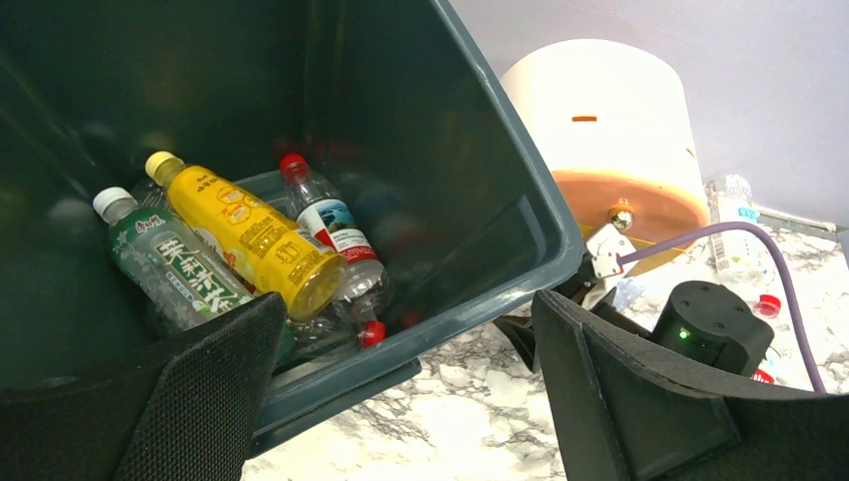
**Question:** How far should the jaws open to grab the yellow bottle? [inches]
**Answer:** 2.3 inches.

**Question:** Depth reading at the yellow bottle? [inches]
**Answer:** 14.0 inches.

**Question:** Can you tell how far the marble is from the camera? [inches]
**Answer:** 19.5 inches.

